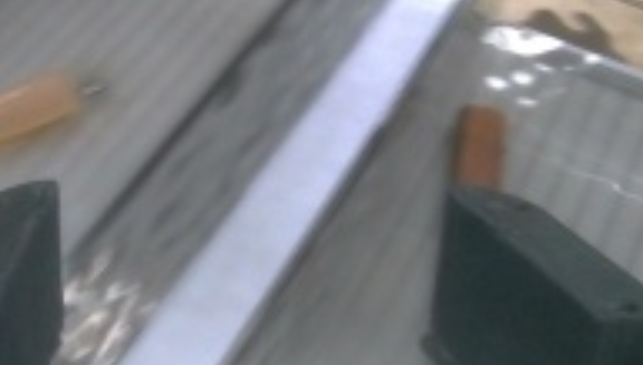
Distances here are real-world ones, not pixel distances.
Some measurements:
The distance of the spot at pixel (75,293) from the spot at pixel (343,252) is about 107mm.
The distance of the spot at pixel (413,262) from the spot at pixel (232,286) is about 61mm.
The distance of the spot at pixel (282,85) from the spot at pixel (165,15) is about 90mm.
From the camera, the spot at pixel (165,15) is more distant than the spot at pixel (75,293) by 137mm.
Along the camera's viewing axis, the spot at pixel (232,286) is 242mm out.
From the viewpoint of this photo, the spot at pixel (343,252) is 252mm away.
